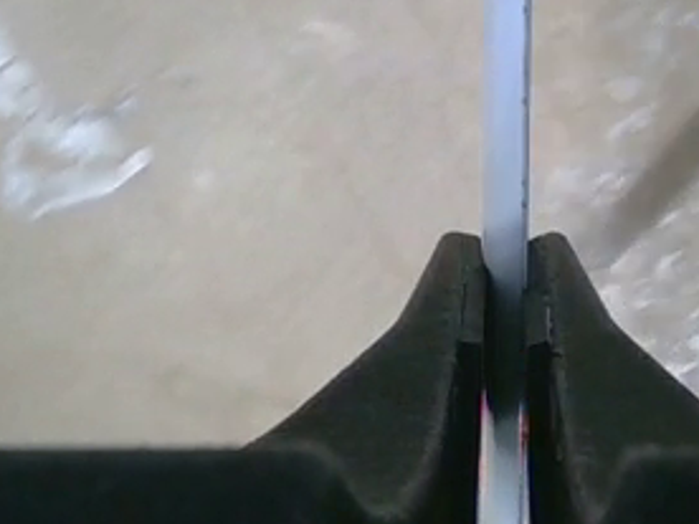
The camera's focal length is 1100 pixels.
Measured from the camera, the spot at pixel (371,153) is 20.5 centimeters away.
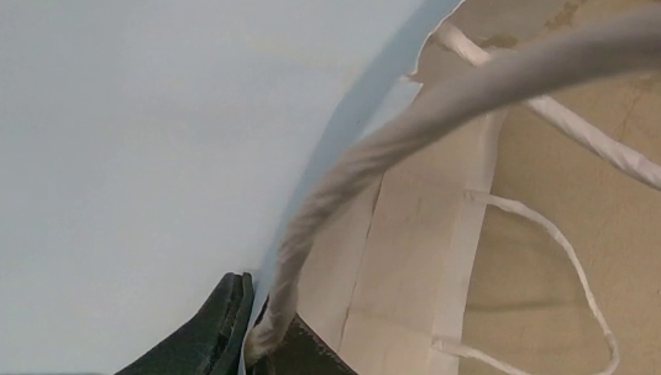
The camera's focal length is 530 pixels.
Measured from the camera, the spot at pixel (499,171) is 31.6 centimeters away.
